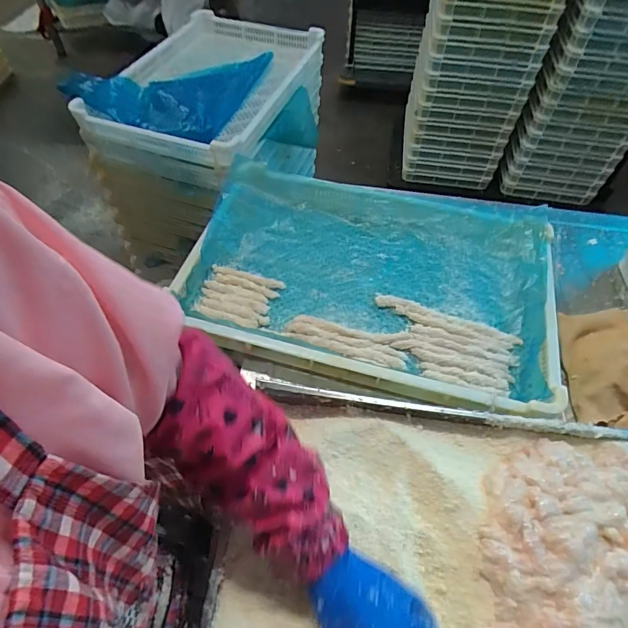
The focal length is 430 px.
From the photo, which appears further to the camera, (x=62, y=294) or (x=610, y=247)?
(x=610, y=247)

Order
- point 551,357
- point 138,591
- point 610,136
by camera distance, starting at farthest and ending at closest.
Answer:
1. point 610,136
2. point 551,357
3. point 138,591

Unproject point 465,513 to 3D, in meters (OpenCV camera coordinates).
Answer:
(0.166, 0.219, 0.472)

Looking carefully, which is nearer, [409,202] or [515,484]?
[515,484]

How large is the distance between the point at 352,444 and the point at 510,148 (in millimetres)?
1757

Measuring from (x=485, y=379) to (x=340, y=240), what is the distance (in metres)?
0.356

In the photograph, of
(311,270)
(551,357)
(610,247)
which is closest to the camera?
(551,357)

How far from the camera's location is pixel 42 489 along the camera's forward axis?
21.7cm

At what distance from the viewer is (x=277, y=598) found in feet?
1.402

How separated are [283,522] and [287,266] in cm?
48.4

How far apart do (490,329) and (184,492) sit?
50.2 cm

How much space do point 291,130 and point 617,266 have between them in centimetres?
80.9

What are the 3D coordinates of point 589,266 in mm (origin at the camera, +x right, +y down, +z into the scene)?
(518, -89, 809)

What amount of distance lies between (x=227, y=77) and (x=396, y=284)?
0.814m

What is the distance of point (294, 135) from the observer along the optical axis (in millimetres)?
1151

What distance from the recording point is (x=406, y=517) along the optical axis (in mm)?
486

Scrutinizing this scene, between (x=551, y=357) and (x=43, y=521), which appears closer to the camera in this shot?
(x=43, y=521)

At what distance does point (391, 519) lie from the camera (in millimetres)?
480

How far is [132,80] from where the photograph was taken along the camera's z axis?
43.21 inches

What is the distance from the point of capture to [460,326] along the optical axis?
26.90 inches

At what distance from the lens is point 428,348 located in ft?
2.147

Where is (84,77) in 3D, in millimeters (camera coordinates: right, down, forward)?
(-532, -547, 996)

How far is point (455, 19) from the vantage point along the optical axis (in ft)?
4.828
